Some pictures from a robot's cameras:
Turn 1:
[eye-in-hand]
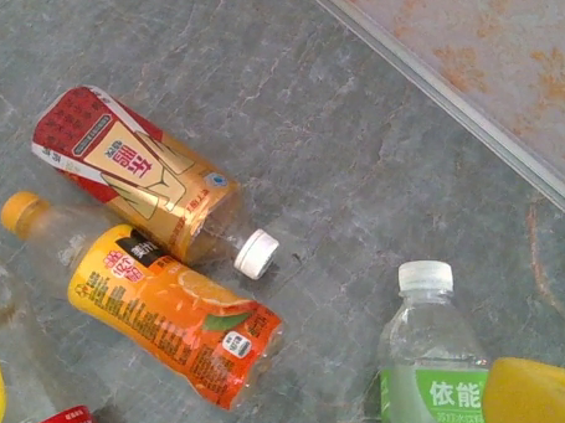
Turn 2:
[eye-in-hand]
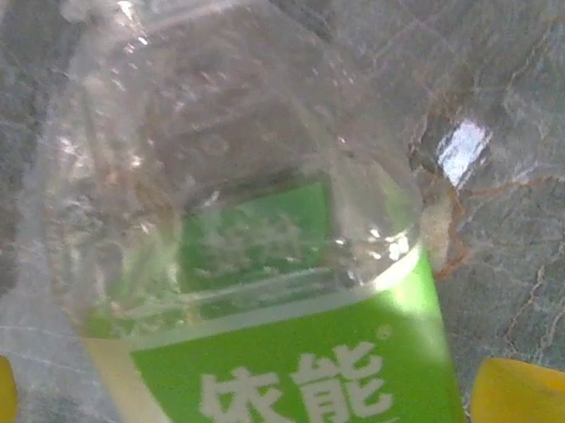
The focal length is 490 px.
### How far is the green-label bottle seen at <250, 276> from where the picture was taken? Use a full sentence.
The distance between the camera and the green-label bottle seen at <250, 276> comes out to 6.3 cm.

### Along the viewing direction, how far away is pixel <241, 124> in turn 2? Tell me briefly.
The depth of pixel <241, 124> in turn 2 is 6.4 cm.

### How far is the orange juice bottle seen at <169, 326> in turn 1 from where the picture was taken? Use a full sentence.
The depth of the orange juice bottle seen at <169, 326> in turn 1 is 27.6 cm.

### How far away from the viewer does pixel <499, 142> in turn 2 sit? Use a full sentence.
Pixel <499, 142> in turn 2 lies at roughly 11.5 cm from the camera.

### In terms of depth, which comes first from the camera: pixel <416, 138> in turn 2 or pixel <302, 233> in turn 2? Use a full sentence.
Comparing how far pixel <416, 138> in turn 2 and pixel <302, 233> in turn 2 are from the camera, the nearer is pixel <302, 233> in turn 2.

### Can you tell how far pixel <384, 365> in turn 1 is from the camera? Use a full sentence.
The camera sees pixel <384, 365> in turn 1 at a depth of 30.1 cm.

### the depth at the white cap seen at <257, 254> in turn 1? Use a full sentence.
From the look of it, the white cap seen at <257, 254> in turn 1 is 30.6 cm from the camera.

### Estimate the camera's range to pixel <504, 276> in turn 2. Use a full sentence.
The range from the camera to pixel <504, 276> in turn 2 is 12.6 cm.

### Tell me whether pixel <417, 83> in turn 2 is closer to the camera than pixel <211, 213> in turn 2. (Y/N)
N

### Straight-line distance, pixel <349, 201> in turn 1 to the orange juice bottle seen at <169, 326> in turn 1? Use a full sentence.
The distance of pixel <349, 201> in turn 1 from the orange juice bottle seen at <169, 326> in turn 1 is about 16.4 cm.

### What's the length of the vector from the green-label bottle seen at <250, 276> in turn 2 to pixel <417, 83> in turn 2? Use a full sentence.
The 3D distance between the green-label bottle seen at <250, 276> in turn 2 and pixel <417, 83> in turn 2 comes to 6.9 cm.

